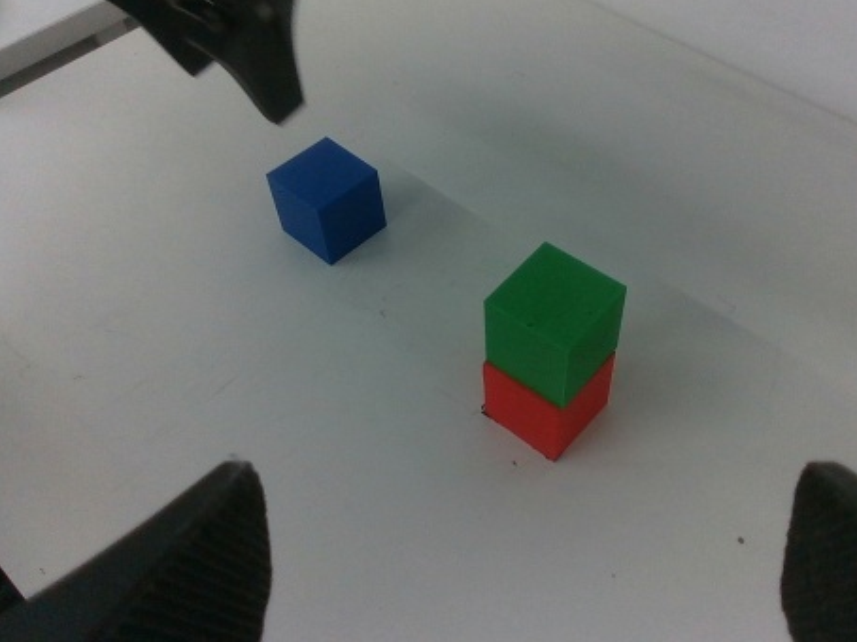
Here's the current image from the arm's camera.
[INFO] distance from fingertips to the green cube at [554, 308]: 11.1 in
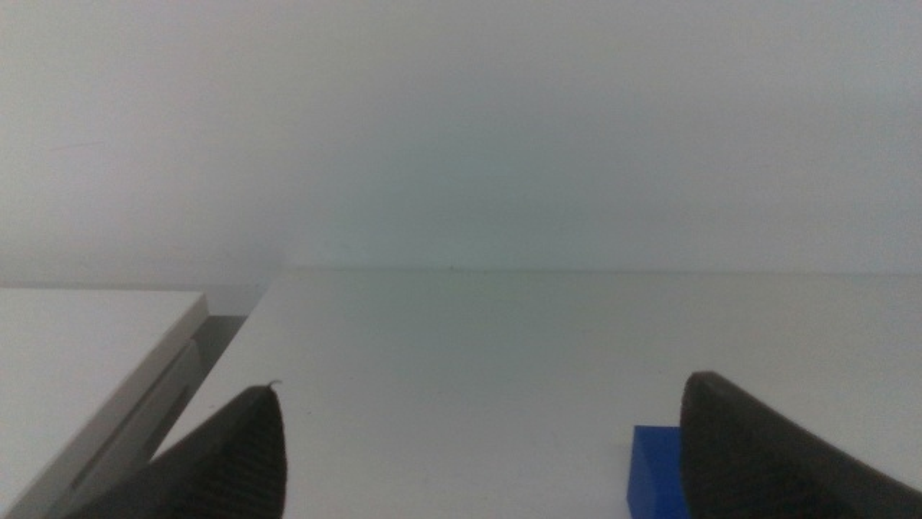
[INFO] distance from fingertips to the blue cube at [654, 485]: 9.2 in
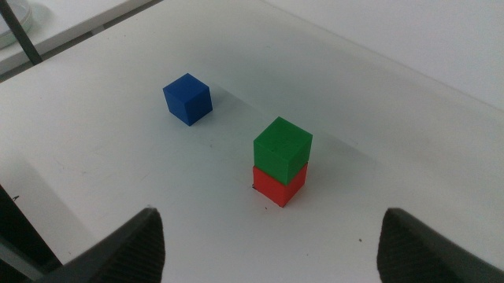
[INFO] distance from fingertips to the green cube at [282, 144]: 11.2 in
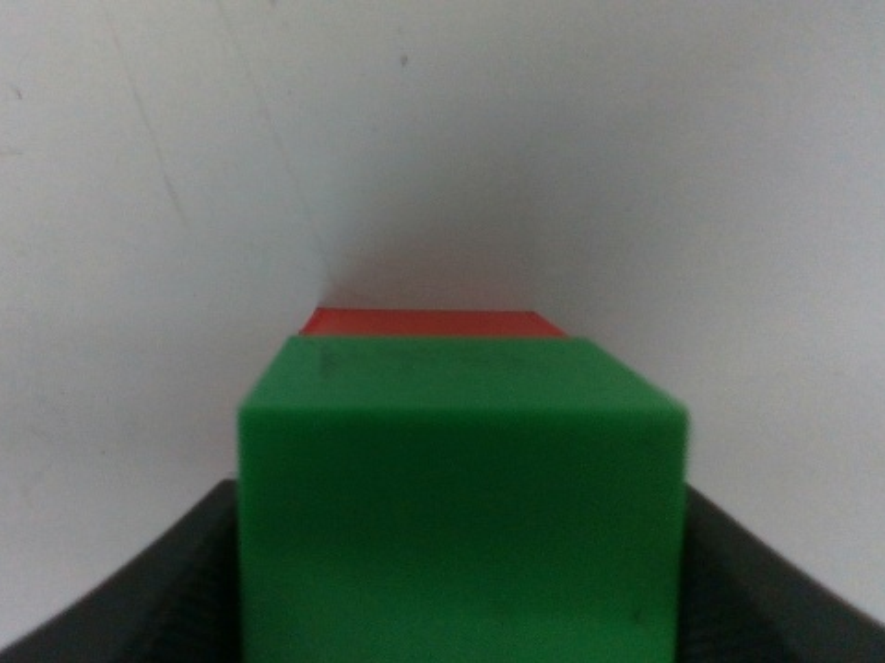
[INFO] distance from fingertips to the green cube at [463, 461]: 1.1 in
